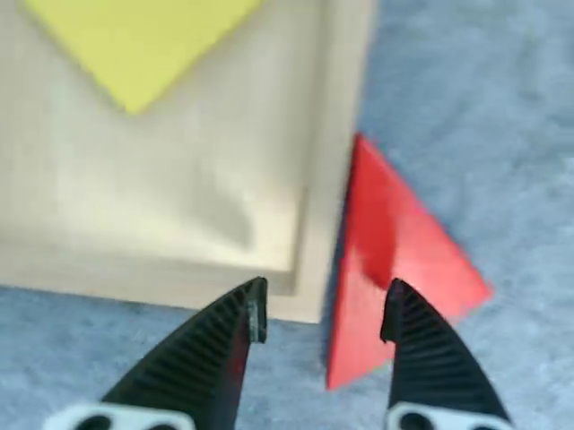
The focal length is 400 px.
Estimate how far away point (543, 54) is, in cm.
11.0
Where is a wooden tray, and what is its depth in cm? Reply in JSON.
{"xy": [194, 196], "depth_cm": 12.8}
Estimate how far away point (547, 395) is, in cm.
16.0
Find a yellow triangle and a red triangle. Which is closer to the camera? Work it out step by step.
Yellow triangle: at (136, 45), depth ~ 10.2 cm
Red triangle: at (395, 239), depth ~ 12.7 cm
Compare the depths: 10.2 < 12.7
Answer: yellow triangle
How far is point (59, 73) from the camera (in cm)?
11.3
